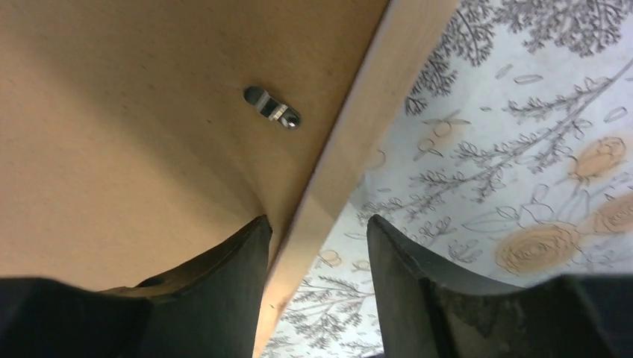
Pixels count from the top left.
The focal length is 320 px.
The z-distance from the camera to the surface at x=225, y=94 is 11.4 cm.
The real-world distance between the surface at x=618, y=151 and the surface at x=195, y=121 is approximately 16.8 cm.
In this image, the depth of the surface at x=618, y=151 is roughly 12.9 cm.
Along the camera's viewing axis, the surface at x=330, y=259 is 17.9 cm out.
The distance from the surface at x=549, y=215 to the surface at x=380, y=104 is 10.5 cm.
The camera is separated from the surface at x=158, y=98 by 11.6 cm.
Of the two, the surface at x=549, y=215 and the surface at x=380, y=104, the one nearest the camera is the surface at x=380, y=104.
